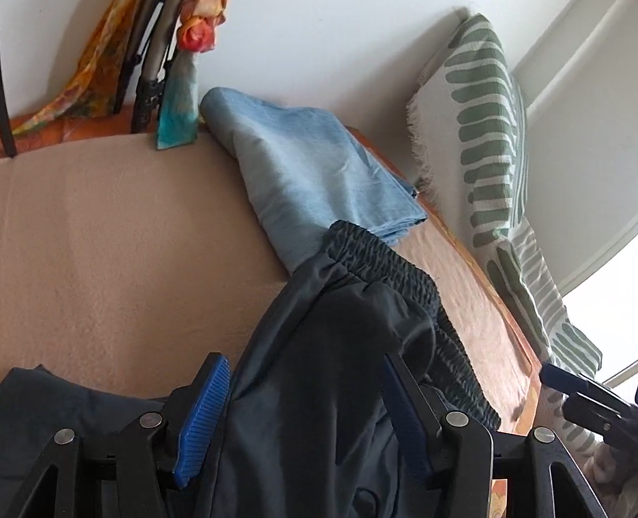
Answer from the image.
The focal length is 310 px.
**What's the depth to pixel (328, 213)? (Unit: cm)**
29 centimeters

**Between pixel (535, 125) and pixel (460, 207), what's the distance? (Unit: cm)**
85 centimeters

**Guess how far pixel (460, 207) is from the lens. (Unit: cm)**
53 centimeters

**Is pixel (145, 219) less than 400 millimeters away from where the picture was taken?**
yes

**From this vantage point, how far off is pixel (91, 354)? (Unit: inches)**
6 inches

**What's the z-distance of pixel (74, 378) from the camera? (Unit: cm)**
13 centimeters

